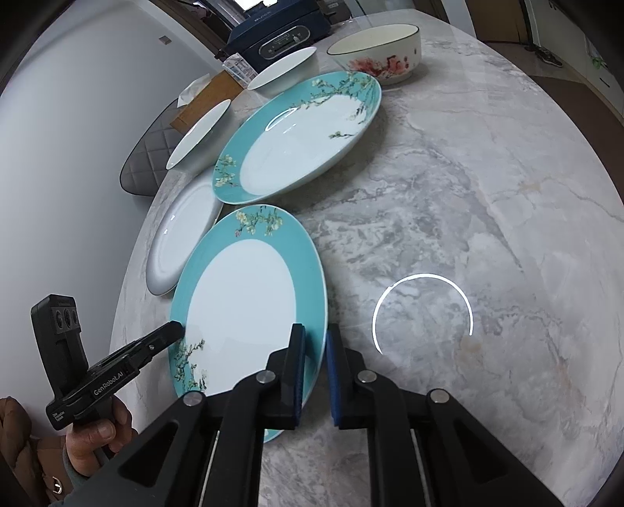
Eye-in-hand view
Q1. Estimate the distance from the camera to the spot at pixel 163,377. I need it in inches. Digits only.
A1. 8.7

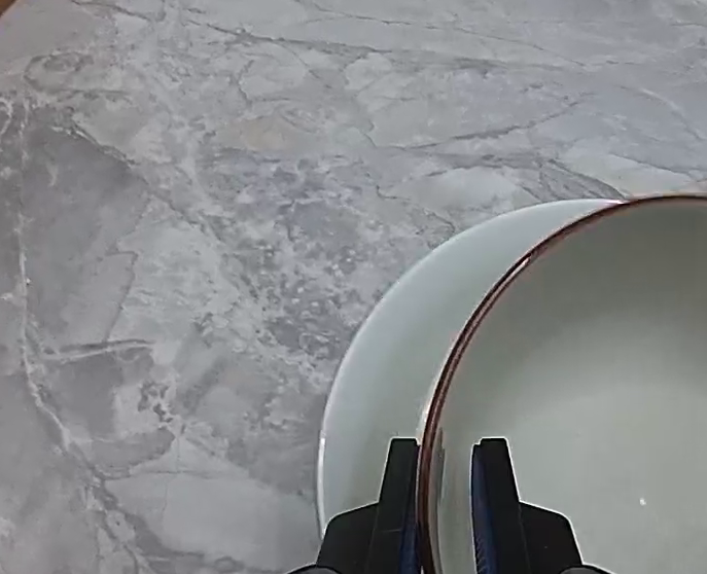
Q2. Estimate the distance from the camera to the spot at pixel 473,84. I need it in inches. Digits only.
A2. 11.9

